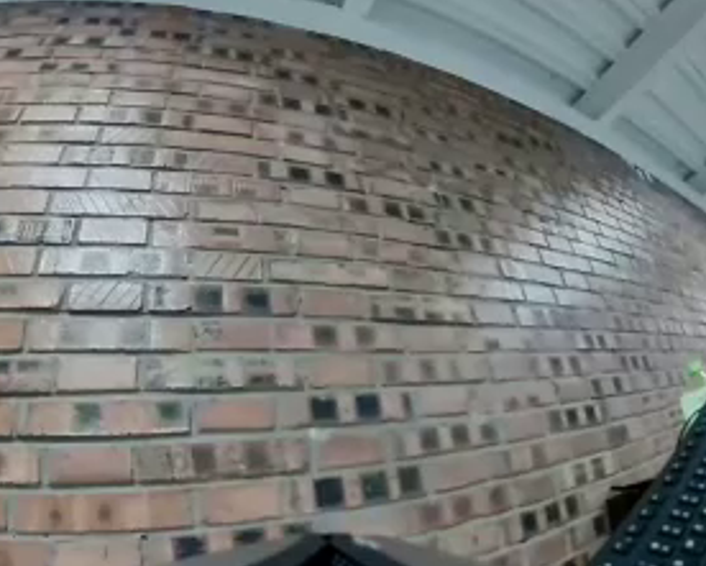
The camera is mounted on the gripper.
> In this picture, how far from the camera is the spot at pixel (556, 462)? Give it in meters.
Approximately 0.683 meters
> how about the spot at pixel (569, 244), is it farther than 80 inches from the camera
No
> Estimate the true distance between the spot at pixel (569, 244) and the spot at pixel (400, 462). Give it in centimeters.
Approximately 88.0 centimeters
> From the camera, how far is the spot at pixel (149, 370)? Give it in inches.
Approximately 18.7 inches
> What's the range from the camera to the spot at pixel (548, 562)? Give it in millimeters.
Approximately 565 millimeters
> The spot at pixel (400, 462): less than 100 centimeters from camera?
Yes
